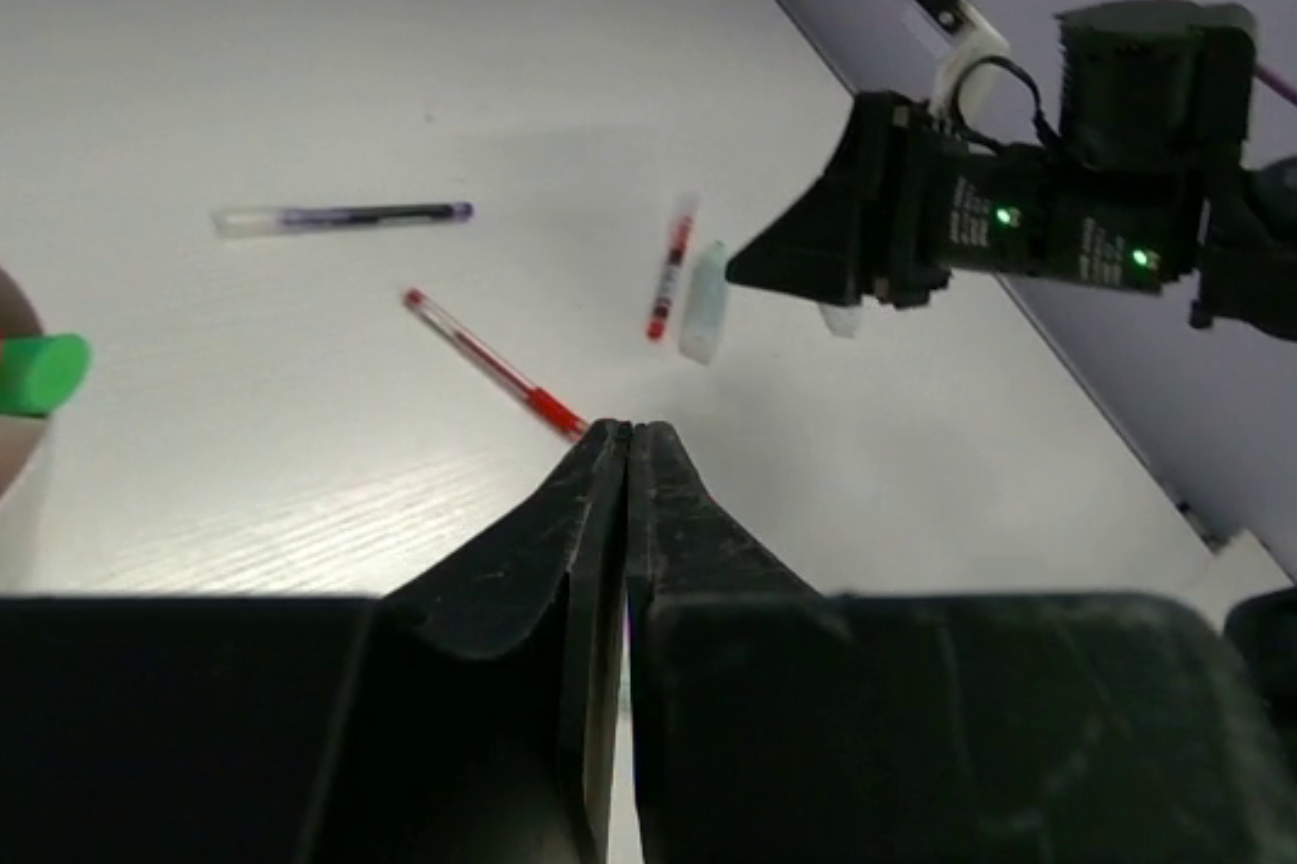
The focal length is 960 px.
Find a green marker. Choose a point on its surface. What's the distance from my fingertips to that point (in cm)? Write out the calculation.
Where the fingertips would meet: pixel (628, 436), depth ≈ 14.9 cm
Green marker: pixel (40, 368), depth ≈ 27.6 cm
Ahead = object depth − fingertip depth = 27.6 − 14.9 = 12.7 cm
Right of the fingertips ≈ -17.8 cm
Down from the fingertips ≈ -0.6 cm
Total distance = √(ahead² + right² + down²) = √(12.7² + (-17.8)² + (-0.6)²) = 21.9 cm
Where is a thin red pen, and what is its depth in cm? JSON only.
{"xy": [419, 305], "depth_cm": 50.1}
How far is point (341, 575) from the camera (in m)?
0.402
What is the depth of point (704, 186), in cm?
69.7
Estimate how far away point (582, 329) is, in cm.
55.3
